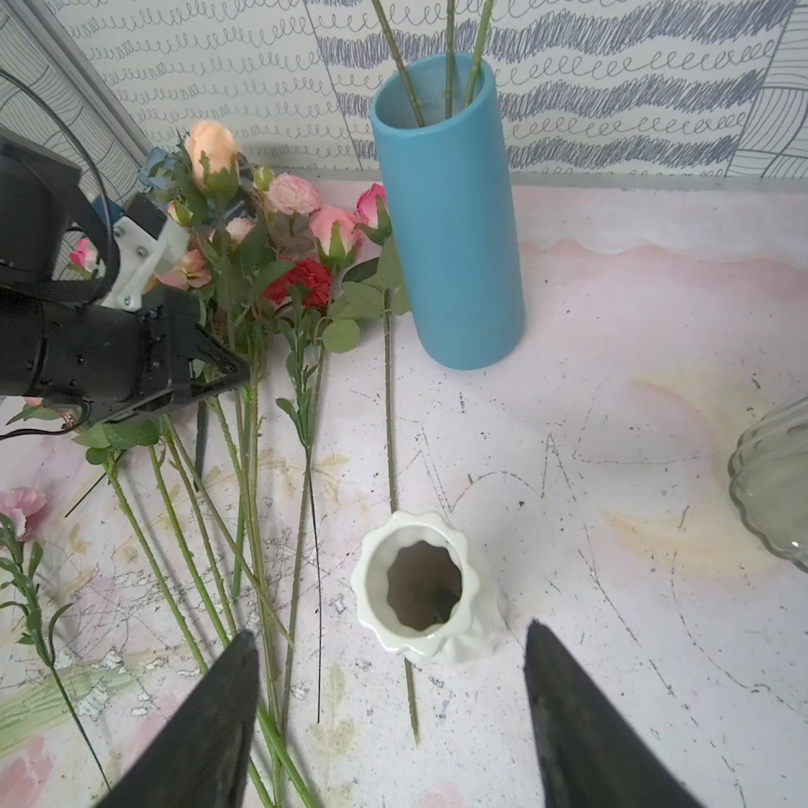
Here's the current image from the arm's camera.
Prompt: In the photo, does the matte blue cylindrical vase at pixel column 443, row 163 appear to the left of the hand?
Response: No.

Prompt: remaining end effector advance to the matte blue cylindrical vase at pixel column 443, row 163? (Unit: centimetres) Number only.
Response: 21.6

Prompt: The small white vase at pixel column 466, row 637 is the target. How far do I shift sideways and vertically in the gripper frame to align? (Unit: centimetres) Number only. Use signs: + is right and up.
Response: 3.1, -7.5

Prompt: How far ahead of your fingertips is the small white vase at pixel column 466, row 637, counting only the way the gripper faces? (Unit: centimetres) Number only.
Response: 6.0

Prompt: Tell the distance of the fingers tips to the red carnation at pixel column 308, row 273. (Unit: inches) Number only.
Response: 15.7

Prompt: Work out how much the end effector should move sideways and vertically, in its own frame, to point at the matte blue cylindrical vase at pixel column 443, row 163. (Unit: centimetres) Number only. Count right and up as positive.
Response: 3.0, 8.3

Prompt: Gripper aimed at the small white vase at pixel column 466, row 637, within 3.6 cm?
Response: No.

